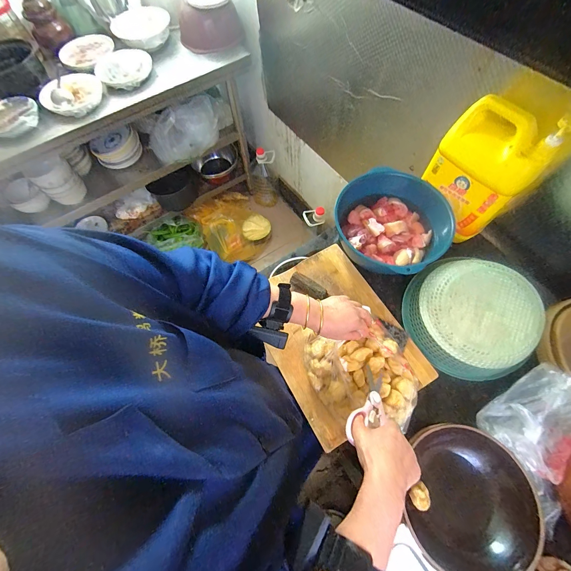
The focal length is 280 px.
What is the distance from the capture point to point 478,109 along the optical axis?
21.20 inches

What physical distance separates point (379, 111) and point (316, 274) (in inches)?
22.55

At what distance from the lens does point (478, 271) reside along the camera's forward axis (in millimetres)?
551

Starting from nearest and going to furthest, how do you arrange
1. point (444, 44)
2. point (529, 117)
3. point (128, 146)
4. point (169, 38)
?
point (529, 117)
point (444, 44)
point (169, 38)
point (128, 146)

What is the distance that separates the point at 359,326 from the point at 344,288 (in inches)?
7.69

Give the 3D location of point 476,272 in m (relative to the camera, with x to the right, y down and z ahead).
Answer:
(0.378, -0.025, 0.549)

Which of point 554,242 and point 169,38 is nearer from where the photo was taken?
point 554,242

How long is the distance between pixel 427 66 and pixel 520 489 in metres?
0.884

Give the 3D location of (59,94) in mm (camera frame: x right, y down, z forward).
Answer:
(-741, -627, 911)

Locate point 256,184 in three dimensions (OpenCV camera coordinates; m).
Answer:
(-0.180, -0.638, 1.747)

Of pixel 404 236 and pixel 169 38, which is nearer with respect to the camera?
pixel 404 236

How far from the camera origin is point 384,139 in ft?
2.986

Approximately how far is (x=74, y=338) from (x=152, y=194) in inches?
59.81

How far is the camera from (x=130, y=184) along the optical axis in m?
1.324

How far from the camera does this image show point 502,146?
0.523 metres

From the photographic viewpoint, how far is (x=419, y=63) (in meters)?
0.667

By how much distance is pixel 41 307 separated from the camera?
0.188m

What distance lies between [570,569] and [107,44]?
187.7 centimetres

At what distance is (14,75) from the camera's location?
0.962 metres

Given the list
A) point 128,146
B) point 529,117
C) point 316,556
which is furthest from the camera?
point 128,146

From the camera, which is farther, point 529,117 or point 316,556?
point 529,117

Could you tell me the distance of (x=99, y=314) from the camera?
22.0cm

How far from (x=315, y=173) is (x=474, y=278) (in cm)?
108.3
